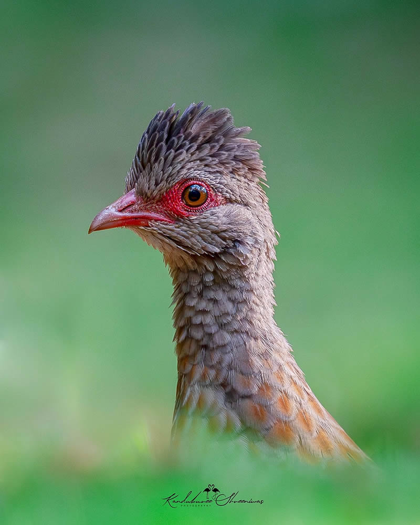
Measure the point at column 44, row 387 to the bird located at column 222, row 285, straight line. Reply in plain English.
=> roughly 10.8 centimeters
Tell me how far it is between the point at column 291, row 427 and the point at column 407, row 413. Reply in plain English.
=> Around 9.3 centimeters, point to point.
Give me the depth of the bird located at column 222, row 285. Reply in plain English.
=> 29.7 centimeters or so.
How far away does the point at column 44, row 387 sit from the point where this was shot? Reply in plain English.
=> Somewhere near 37.1 centimeters.
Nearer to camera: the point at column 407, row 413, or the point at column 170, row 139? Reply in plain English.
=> The point at column 170, row 139, by the look of it.
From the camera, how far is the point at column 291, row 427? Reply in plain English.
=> Looks like 28.7 centimeters.
